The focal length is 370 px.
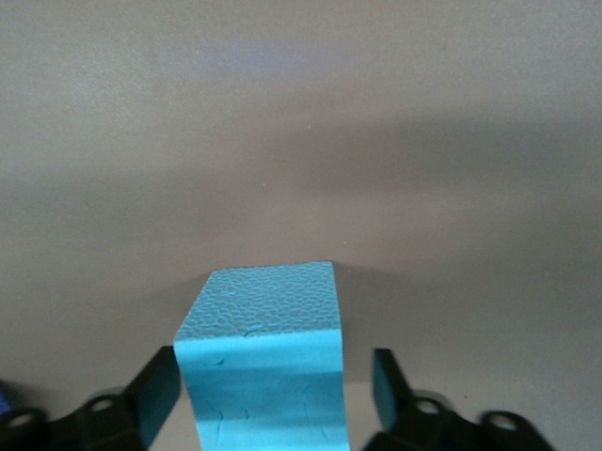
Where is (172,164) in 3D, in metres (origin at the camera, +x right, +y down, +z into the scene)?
(-0.059, -0.028, 0.164)

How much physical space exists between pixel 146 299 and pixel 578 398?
0.241 m

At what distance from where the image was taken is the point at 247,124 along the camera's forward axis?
158 millimetres

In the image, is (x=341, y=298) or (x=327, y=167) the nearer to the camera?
(x=327, y=167)

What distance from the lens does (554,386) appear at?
0.198 meters

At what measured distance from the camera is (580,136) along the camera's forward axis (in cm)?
15.7

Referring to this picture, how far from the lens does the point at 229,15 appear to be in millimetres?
145

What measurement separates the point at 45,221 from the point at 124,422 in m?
0.119

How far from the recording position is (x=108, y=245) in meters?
0.177

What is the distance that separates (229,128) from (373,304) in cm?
11.0

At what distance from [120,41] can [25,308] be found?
14.4cm

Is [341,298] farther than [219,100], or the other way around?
[341,298]

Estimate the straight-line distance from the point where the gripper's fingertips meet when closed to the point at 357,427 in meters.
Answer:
0.084

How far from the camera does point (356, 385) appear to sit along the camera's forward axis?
7.89 inches

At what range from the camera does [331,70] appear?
15.1cm

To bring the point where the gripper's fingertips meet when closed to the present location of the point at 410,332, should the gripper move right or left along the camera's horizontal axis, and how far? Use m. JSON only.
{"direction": "right", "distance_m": 0.067}

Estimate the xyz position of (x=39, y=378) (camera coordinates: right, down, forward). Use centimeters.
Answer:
(-14.8, 8.5, 20.2)

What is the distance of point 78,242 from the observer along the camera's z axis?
0.579 ft

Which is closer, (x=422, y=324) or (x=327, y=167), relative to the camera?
(x=327, y=167)

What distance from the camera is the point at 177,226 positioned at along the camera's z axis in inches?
6.81

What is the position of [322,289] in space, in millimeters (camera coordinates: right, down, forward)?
(8, 26, 153)

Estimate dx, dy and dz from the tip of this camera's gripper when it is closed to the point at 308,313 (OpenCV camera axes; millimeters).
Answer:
(13, -27, -28)

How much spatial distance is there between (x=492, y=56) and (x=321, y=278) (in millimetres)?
117

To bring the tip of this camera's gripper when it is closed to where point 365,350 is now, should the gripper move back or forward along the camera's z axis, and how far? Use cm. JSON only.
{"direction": "forward", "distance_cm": 2.9}

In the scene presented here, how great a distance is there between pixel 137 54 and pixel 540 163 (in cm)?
18.0
